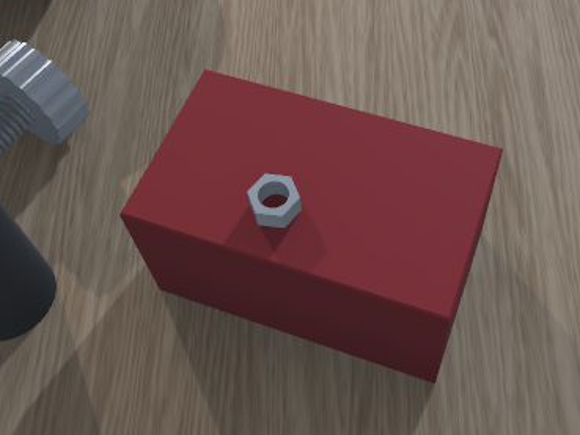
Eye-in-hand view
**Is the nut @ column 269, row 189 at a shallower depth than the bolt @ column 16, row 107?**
yes

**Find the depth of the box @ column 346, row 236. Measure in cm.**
26.4 centimetres

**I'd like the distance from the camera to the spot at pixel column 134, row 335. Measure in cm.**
32.2 centimetres

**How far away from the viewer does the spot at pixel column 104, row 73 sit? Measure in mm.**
396 millimetres

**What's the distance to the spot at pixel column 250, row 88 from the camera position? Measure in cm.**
30.0 centimetres

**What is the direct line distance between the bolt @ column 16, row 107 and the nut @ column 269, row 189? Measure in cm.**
14.4 centimetres

